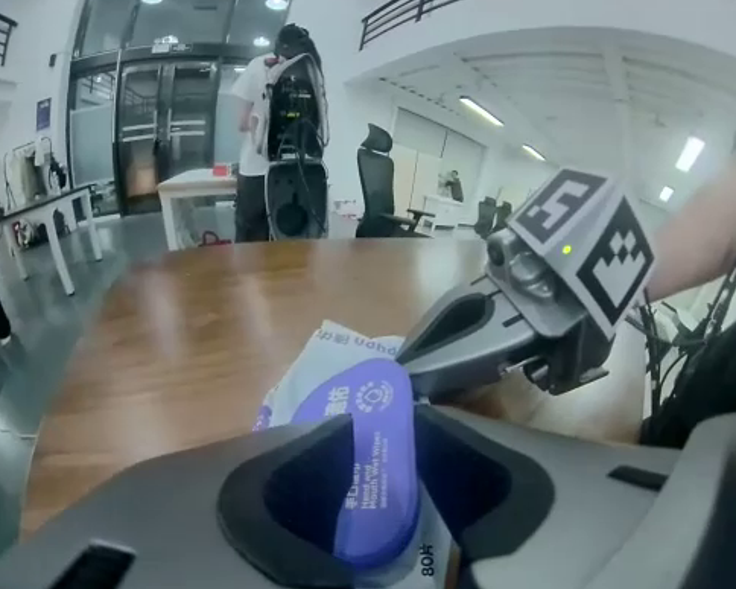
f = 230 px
1. how far is it pixel <464, 151> to pixel <376, 318>
(in centimetres)
613.3
2. Can the camera see the pack right now? Reply YES or NO.
YES.
3. Give me the depth of pixel <333, 273>. (in centimetres)
37.0
